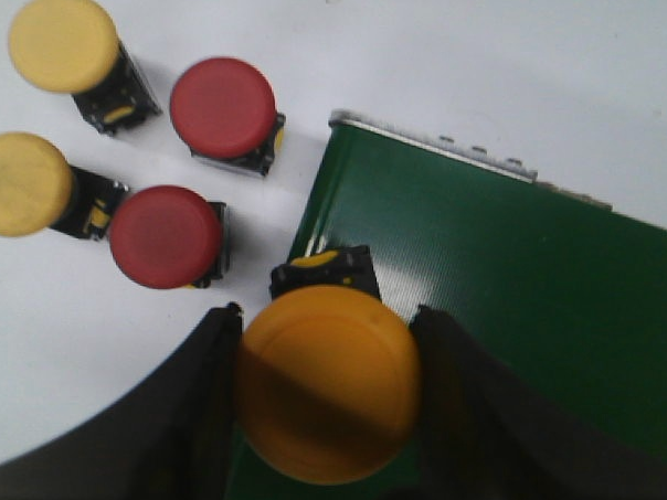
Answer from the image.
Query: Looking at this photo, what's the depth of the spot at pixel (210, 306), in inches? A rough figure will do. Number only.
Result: 10
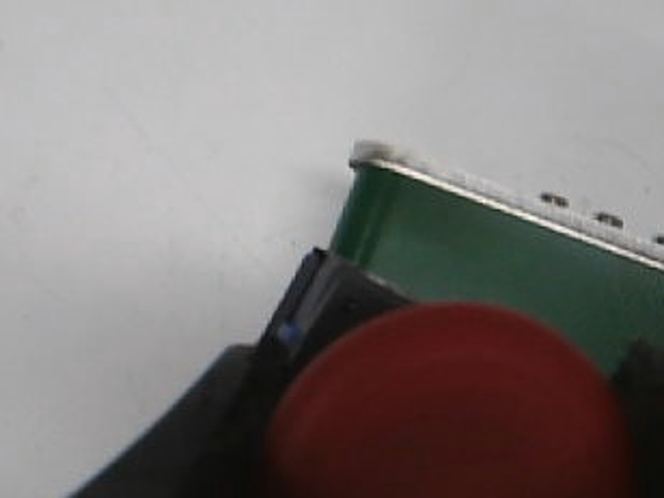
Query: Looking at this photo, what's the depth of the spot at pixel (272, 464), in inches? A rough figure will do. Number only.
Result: 4
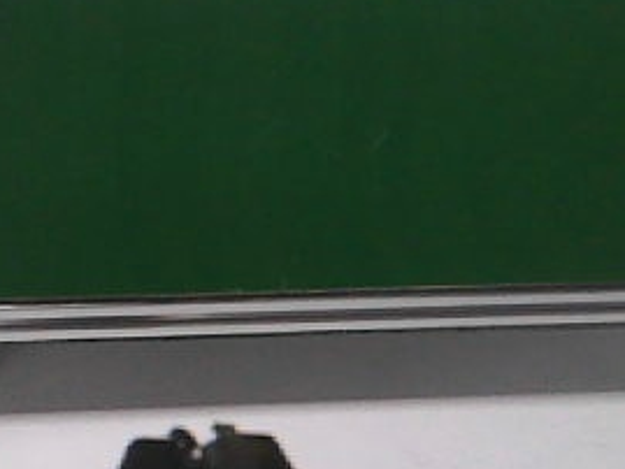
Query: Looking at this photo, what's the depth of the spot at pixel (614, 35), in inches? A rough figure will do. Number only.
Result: 17
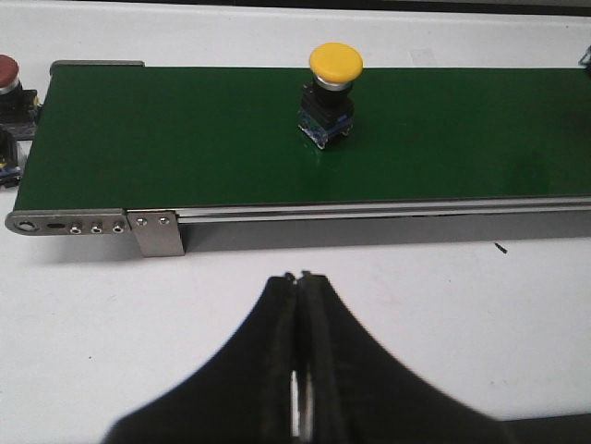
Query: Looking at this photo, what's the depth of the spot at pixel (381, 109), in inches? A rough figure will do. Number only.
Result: 16
